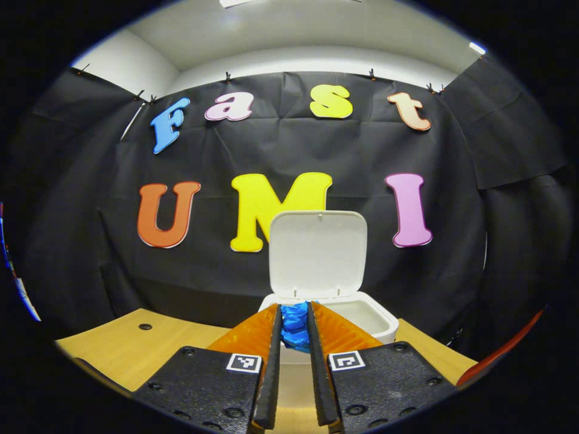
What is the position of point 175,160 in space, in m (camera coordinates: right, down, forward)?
(-0.459, -0.260, 0.647)

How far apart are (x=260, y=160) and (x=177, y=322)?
2.441 feet

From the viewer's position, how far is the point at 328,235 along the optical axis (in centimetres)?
34.7

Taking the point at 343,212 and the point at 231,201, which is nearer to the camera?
the point at 343,212

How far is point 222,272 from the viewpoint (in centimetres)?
56.8

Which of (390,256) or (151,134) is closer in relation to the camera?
(390,256)

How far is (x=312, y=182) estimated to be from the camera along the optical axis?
64.2 cm

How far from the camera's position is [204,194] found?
643 millimetres

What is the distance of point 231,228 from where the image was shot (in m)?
0.62

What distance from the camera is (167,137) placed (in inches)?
26.11

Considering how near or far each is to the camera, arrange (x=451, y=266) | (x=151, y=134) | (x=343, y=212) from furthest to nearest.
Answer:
(x=151, y=134) > (x=451, y=266) > (x=343, y=212)

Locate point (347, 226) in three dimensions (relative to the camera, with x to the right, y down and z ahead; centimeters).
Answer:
(10.8, 1.9, 34.5)

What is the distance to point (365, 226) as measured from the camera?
0.34 meters

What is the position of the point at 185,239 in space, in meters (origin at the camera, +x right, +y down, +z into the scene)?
(-0.366, 0.087, 0.603)

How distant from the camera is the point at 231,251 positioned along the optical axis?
594mm

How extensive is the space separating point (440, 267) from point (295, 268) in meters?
0.61

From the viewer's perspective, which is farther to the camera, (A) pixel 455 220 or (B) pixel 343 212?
(A) pixel 455 220

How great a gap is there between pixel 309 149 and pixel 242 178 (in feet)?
0.90

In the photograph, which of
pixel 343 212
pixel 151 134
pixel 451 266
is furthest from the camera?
pixel 151 134

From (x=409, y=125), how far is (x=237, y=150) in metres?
0.74

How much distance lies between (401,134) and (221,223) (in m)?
0.82

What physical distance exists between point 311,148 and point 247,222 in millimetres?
385

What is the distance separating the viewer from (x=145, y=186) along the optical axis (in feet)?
2.04
